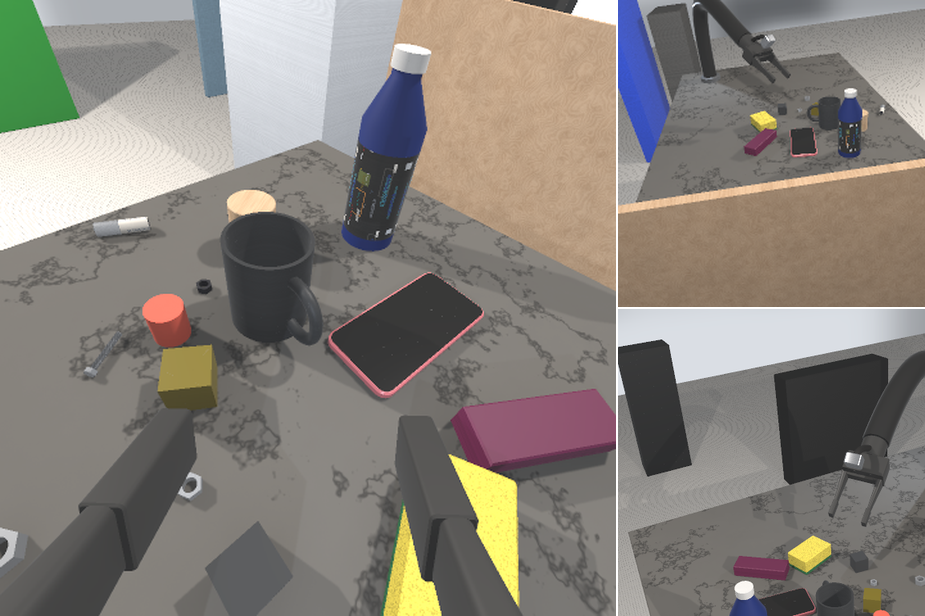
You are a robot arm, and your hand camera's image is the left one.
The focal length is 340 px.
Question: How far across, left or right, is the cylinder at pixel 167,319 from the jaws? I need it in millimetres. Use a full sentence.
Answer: Centering the tool tip on the cylinder at pixel 167,319 calls for a sideways translation of 113 millimetres to the left.

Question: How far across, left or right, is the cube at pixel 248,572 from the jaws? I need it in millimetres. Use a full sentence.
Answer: Centering the tool tip on the cube at pixel 248,572 calls for a sideways translation of 29 millimetres to the left.

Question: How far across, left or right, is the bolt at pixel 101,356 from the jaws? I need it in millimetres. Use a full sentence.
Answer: Centering the tool tip on the bolt at pixel 101,356 calls for a sideways translation of 164 millimetres to the left.

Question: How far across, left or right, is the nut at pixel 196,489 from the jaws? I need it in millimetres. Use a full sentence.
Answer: Centering the tool tip on the nut at pixel 196,489 calls for a sideways translation of 71 millimetres to the left.

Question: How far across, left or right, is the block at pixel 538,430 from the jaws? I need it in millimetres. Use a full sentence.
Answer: Centering the tool tip on the block at pixel 538,430 calls for a sideways translation of 155 millimetres to the right.

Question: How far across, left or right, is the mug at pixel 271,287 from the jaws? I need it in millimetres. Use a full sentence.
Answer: Centering the tool tip on the mug at pixel 271,287 calls for a sideways translation of 33 millimetres to the left.

